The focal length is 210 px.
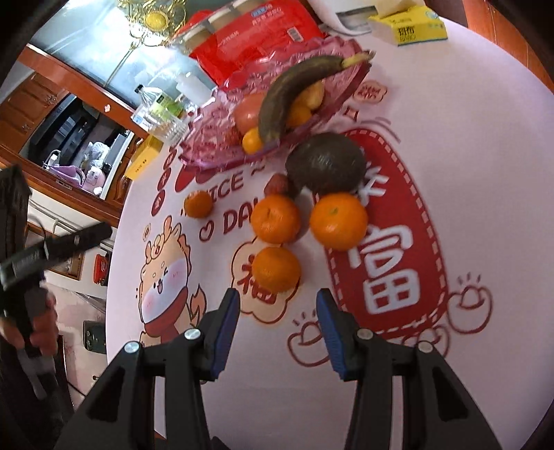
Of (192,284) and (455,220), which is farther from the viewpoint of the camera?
(192,284)

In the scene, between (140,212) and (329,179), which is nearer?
(329,179)

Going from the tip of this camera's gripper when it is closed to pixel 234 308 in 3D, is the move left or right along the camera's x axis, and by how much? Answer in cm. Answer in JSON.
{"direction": "left", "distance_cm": 2.3}

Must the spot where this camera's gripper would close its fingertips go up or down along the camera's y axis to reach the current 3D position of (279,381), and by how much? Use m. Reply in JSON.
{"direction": "down", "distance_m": 0.091}

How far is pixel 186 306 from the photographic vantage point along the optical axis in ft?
0.817

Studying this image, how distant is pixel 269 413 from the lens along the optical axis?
149 mm

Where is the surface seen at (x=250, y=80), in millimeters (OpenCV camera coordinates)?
(-46, -271, 288)

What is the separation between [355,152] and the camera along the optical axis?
0.145 meters

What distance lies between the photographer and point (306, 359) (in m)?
0.154

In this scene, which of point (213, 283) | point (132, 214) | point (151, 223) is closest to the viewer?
point (213, 283)

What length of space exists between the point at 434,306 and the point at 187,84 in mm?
654

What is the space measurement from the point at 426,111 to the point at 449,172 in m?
0.088

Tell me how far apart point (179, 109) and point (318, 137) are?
58.1 cm

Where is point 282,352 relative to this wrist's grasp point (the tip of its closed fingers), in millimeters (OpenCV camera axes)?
(3, 64, 38)

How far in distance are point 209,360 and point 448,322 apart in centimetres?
15.6

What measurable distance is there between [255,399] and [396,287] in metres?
0.165

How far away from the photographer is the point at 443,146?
0.144m

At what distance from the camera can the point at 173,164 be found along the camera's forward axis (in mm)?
427

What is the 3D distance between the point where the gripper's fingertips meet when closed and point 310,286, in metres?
0.054

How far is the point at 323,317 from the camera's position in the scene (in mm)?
101

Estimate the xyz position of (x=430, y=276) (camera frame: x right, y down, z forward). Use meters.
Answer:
(0.114, 0.028, 0.127)

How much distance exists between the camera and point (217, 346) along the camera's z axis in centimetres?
7.3

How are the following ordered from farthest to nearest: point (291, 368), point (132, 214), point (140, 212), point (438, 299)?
1. point (132, 214)
2. point (140, 212)
3. point (291, 368)
4. point (438, 299)

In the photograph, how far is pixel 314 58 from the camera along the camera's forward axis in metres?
0.160

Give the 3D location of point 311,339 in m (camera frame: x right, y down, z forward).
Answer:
(0.028, 0.083, 0.159)

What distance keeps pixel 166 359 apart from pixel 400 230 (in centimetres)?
17.5
